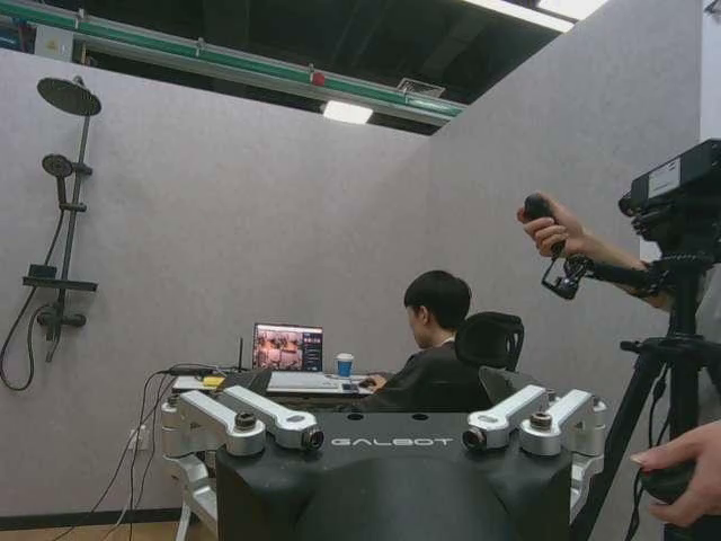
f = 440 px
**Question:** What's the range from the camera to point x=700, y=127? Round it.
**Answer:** 1.12 metres

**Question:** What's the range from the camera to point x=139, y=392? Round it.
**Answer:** 2.16 metres

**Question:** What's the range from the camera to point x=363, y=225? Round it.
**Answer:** 2.56 metres

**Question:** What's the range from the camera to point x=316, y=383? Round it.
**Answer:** 2.03 metres

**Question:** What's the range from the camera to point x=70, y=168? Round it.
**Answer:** 1.96 metres

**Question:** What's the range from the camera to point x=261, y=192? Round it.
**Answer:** 2.40 metres

